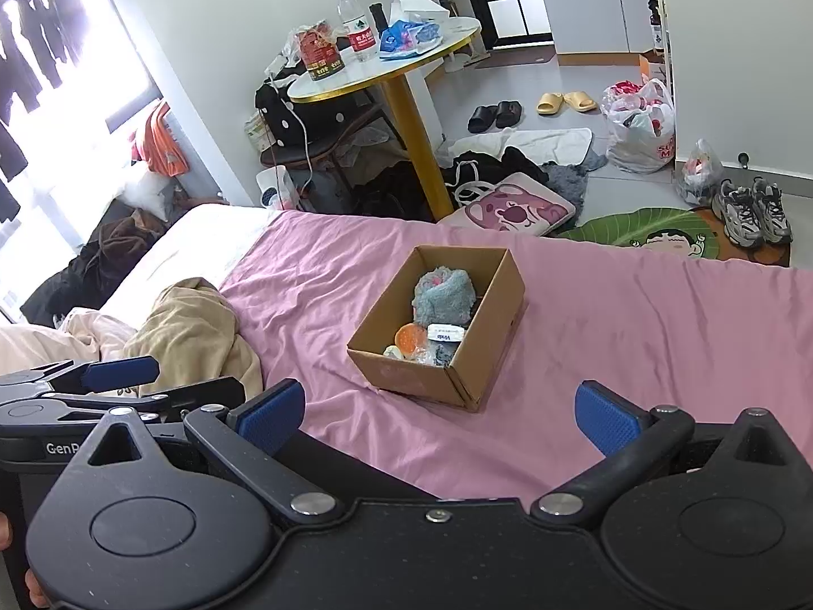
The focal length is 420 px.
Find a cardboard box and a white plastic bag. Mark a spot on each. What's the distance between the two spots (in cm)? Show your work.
Cardboard box: pixel (461, 383), depth ≈ 44.9 cm
White plastic bag: pixel (640, 120), depth ≈ 125.3 cm
Offset in the image plane ≈ 94.2 cm
Depth offset = 125.3 - 44.9 = 80.4 cm
Distance = sqrt(offset in the image plane^2 + depth offset^2) = sqrt(94.2^2 + 80.4^2) = 123.8 cm
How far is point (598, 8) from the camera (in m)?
1.98
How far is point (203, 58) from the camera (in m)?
1.33
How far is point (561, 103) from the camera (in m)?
1.99
